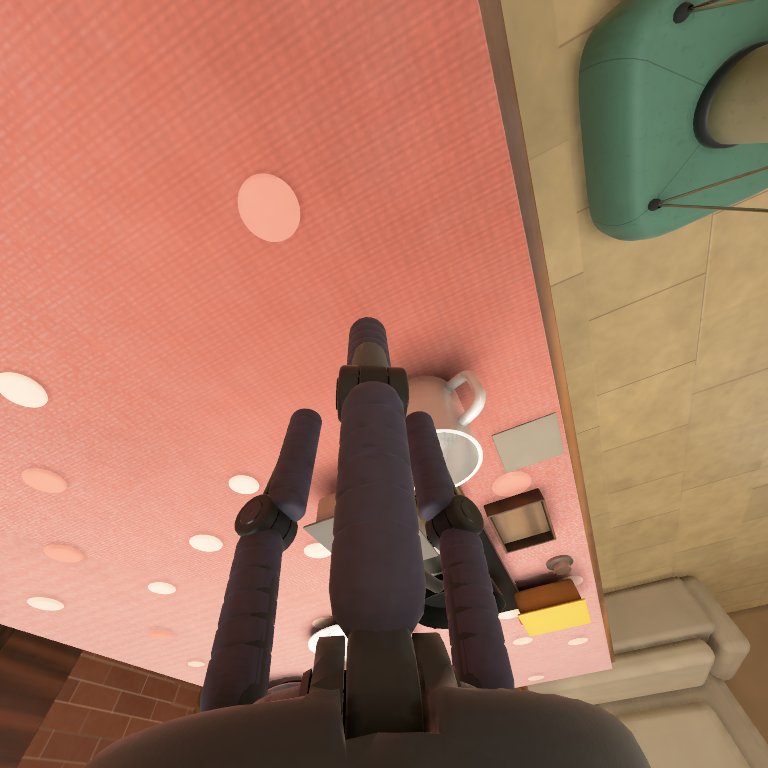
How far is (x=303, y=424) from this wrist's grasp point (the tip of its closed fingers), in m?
0.026

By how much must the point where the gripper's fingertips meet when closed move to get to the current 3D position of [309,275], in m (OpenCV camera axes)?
(-0.062, -0.112, 0.170)

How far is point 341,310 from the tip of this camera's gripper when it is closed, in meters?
0.212

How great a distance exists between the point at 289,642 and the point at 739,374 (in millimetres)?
2001

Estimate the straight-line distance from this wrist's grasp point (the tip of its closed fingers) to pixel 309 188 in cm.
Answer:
22.0

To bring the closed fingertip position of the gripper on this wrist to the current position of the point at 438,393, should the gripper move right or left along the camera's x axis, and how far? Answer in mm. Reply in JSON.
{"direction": "right", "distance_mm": 65}

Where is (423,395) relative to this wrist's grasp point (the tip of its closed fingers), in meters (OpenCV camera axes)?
(0.049, 0.001, 0.206)

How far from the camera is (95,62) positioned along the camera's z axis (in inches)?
8.42

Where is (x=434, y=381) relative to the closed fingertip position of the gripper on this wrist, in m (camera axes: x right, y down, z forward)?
(0.064, -0.014, 0.229)

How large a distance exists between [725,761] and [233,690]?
4068 millimetres

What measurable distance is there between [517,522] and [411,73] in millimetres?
592

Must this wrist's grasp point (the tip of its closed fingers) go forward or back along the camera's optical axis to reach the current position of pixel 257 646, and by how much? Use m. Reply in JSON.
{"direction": "back", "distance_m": 0.055}

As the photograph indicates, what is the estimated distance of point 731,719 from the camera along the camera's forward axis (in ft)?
7.735

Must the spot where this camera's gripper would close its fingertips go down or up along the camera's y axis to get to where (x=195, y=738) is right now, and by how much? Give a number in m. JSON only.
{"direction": "down", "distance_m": 0.022}

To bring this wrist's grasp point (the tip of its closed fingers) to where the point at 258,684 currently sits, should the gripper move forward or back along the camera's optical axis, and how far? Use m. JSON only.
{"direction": "back", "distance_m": 0.060}

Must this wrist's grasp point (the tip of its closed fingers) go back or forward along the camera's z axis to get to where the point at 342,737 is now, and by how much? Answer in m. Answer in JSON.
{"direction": "back", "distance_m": 0.102}

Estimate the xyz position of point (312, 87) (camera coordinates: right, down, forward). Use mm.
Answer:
(-50, -209, 227)

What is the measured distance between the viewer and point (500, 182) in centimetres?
26.7

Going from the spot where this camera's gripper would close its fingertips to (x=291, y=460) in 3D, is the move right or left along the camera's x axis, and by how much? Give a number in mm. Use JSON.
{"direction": "left", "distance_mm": 26}

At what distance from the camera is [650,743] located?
2391 millimetres
